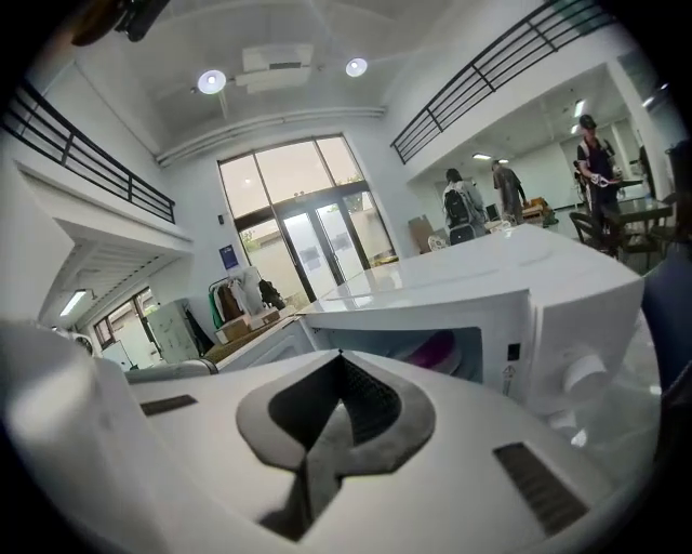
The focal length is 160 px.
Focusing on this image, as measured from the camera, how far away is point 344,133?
144.25 inches

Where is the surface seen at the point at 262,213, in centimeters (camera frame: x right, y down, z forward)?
(-183.2, -133.4, 329.4)

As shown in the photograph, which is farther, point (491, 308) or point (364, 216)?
point (364, 216)

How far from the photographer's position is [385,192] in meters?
3.766

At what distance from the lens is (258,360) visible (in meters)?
0.208

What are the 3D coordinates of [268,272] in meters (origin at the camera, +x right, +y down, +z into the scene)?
(-1.644, -0.036, 3.351)

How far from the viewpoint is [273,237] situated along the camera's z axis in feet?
11.099

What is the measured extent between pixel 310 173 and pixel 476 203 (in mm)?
3631

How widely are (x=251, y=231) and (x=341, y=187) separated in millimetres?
2374

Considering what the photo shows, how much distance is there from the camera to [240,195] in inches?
123.47

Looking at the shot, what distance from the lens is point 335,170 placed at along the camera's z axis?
382.6cm

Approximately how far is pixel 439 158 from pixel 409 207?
1389 millimetres

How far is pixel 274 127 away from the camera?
302.9 centimetres

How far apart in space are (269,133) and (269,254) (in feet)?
9.989

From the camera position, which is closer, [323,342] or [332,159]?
[323,342]

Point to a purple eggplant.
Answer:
[433, 351]

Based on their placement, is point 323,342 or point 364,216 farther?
point 364,216

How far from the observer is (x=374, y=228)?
13.345ft

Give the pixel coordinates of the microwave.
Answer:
[509, 313]
